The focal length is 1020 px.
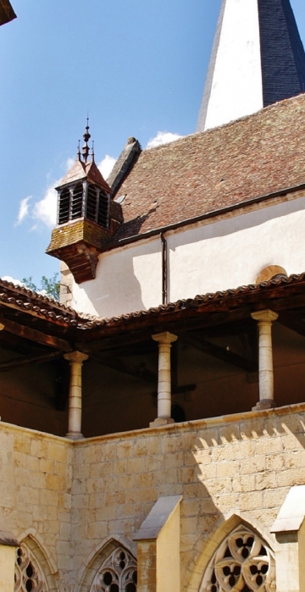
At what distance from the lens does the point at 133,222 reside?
71.8 ft

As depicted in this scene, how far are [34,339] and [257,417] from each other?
3698 mm

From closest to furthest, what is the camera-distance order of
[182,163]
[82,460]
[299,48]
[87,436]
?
[82,460], [87,436], [182,163], [299,48]

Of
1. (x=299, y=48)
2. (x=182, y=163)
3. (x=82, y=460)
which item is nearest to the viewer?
(x=82, y=460)

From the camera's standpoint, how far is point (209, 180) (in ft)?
70.5

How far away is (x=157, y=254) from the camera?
20719 mm

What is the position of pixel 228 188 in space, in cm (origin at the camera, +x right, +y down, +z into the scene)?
(153, -216, 2064)

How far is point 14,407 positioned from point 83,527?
301cm

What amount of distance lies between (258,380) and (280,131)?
6.89 m

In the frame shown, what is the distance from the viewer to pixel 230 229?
64.7 feet

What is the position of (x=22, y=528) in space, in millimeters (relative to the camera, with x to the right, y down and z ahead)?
(-1932, 3461, 15093)

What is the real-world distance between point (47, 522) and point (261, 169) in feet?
28.3

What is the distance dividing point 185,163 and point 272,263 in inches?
196

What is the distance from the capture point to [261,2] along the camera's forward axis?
29213 millimetres

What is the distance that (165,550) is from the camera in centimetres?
1424

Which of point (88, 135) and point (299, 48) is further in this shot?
point (299, 48)

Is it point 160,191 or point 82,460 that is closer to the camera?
point 82,460

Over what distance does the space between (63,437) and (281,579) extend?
512 centimetres

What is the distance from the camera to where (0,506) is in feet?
48.2

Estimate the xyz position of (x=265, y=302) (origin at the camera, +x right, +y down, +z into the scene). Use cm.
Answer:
(162, 10, 1456)

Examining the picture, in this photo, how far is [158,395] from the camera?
15849 mm

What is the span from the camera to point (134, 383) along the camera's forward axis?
746 inches

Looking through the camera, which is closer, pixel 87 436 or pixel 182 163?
pixel 87 436
